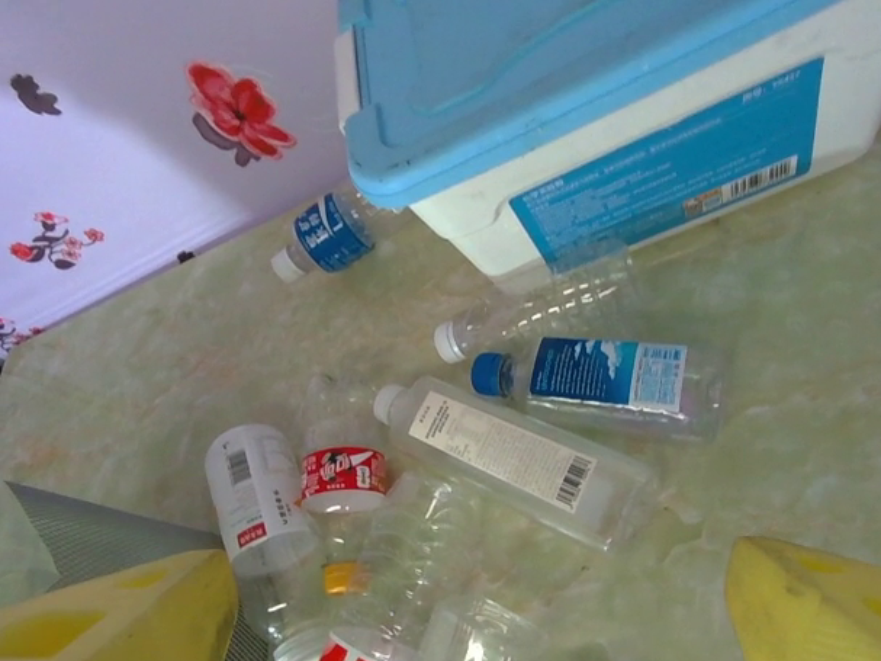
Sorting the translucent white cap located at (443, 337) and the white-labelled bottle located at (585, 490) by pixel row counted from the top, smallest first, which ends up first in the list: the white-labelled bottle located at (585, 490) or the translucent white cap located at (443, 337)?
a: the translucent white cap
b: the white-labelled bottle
a
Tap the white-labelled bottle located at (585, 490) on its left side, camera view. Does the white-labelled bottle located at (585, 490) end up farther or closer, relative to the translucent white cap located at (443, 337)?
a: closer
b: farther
b
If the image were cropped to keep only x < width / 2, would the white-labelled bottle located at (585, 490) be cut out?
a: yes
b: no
a
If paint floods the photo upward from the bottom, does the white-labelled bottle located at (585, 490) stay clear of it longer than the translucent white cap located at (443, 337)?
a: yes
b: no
b
